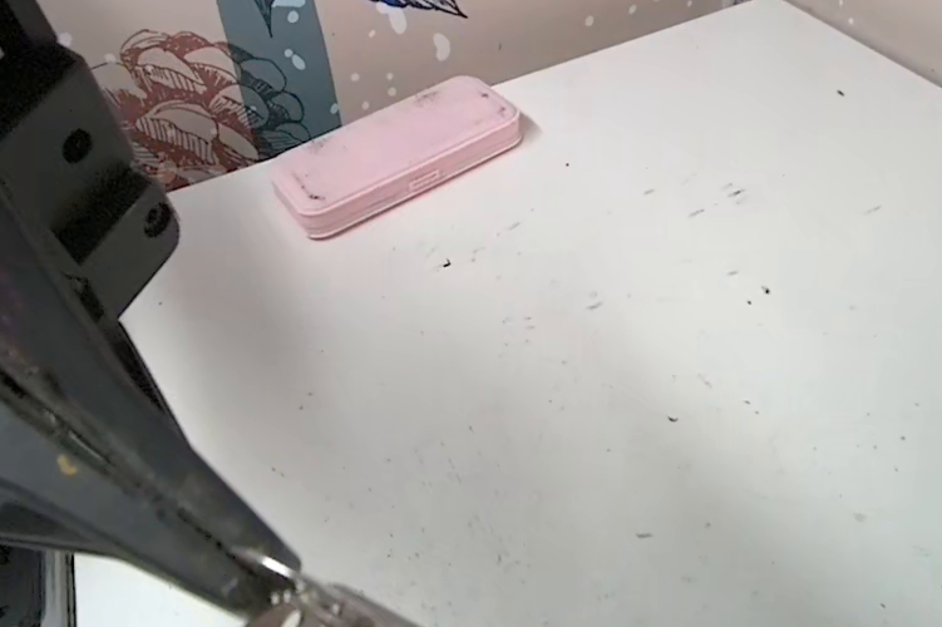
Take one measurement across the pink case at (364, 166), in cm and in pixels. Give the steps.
Actual span ≈ 20.4 cm
Edges: (284, 206), (504, 99)
Span in the image = sqrt((504 - 284)^2 + (206 - 99)^2) = 245 px
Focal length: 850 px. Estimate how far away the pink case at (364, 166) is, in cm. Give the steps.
Distance = focal length * actual span / span in the image = 850 * 20.4 / 245 = 70.8 cm
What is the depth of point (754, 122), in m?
0.69
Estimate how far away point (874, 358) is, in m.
0.50
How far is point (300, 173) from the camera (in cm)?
66.8
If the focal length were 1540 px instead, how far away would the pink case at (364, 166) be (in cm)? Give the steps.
Distance = focal length * actual span / span in the image = 1540 * 20.4 / 245 = 128.2 cm
